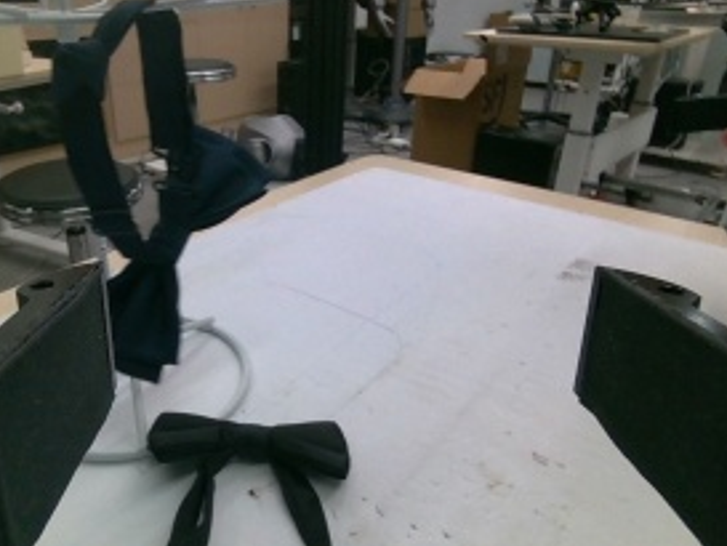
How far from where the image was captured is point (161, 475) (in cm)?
27.3

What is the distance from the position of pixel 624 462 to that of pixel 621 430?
247mm

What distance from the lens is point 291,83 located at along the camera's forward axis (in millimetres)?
3200

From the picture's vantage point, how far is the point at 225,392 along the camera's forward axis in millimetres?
331

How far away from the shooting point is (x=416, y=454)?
30.3 centimetres

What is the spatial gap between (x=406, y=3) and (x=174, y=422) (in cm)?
353.5

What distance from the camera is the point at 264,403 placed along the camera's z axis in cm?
32.7

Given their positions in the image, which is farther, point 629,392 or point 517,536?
point 517,536

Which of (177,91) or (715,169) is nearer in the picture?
(177,91)

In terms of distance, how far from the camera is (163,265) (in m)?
0.243

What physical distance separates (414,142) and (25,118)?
1683 millimetres

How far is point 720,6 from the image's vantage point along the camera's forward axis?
1.823 metres

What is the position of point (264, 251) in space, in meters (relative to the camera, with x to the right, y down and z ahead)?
(-0.088, -0.019, 0.505)

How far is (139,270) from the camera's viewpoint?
241 mm

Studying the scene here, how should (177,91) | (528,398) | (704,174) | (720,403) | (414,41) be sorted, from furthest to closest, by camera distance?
(414,41), (704,174), (528,398), (177,91), (720,403)

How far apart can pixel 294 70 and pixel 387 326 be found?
9.807 feet

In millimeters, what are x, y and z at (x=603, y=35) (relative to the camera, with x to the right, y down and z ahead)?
(730, -732, 1875)
